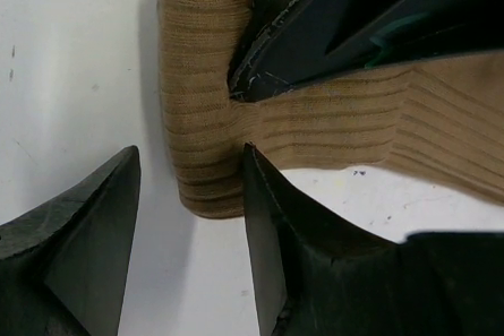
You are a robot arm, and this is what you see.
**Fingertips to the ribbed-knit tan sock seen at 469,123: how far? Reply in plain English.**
It's 0.131 m.

